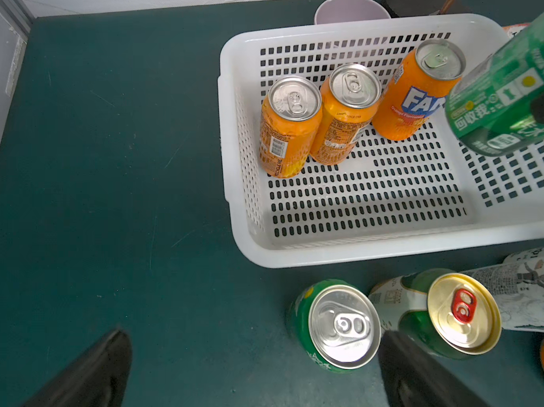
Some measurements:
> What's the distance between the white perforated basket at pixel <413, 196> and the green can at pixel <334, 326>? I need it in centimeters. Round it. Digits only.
23
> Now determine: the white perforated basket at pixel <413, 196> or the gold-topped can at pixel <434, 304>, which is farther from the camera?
white perforated basket
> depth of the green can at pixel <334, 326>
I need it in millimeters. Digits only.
199
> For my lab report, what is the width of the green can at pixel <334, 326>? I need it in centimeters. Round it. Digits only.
6
